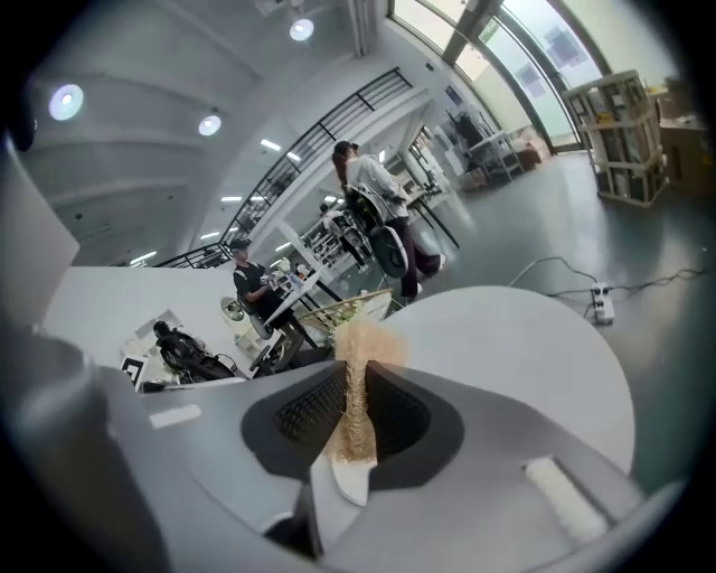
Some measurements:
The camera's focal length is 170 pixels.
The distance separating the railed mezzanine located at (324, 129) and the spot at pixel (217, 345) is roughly 534 cm.
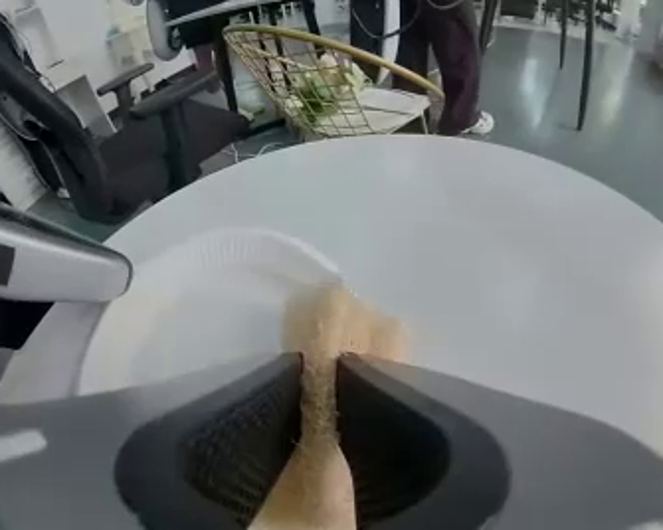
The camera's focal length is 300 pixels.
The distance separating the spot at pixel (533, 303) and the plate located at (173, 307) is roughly 20 cm.
